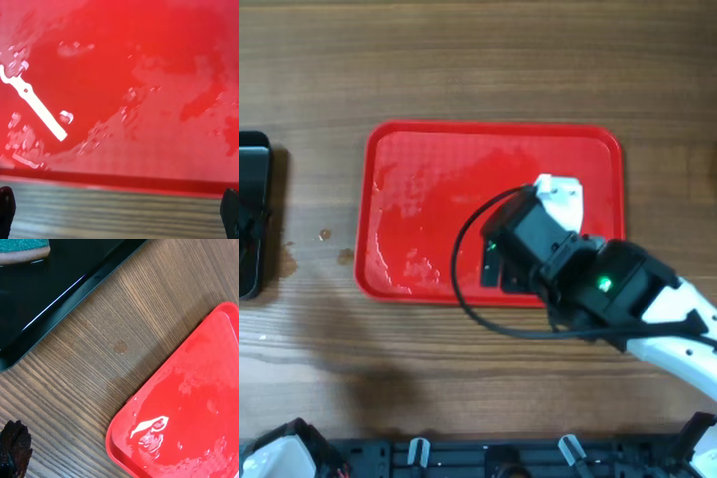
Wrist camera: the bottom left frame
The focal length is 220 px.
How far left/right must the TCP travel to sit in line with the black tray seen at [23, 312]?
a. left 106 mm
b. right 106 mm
a
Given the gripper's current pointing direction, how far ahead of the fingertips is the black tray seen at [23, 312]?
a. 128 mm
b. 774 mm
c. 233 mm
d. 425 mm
a
